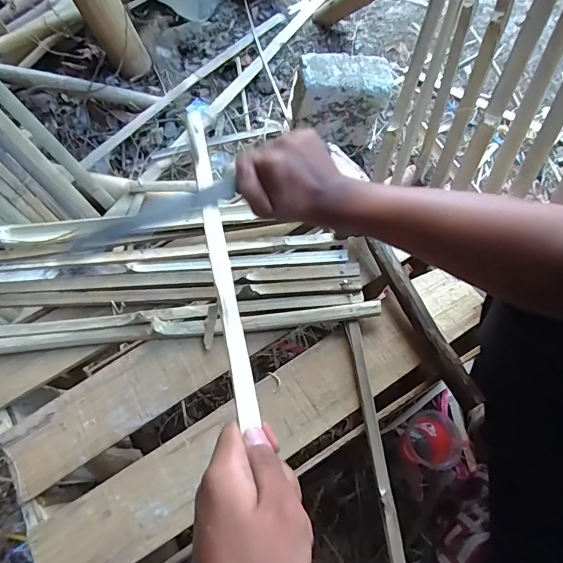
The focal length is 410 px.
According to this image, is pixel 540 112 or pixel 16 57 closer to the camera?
pixel 540 112

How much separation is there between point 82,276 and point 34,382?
0.489 ft

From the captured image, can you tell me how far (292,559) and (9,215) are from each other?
33.02 inches

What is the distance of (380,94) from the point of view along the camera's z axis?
33.79 inches

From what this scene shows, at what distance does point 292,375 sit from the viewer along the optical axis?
1.657 feet

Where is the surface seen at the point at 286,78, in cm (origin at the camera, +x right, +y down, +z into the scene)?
(1.5, -54.5, 110.5)

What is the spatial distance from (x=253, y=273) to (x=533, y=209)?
1.056 feet

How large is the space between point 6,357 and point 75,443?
158mm

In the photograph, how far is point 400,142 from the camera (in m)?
0.884

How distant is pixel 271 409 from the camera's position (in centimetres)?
48.6

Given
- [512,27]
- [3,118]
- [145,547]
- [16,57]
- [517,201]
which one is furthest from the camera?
[16,57]

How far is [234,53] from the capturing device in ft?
3.720

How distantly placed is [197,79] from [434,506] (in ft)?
3.610

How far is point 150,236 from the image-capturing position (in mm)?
584

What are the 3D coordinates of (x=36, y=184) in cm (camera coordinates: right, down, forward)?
(-48.6, -19.2, 81.9)

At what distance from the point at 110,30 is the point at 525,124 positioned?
0.898 metres

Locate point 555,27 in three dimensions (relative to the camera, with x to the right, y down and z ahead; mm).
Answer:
(398, -368, 599)

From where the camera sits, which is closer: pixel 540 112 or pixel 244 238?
pixel 244 238

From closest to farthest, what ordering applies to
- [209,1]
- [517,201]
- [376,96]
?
[517,201] < [376,96] < [209,1]

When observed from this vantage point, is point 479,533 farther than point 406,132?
No

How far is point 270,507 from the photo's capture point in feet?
0.768

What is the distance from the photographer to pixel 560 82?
24.42 inches

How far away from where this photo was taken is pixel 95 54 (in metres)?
1.096
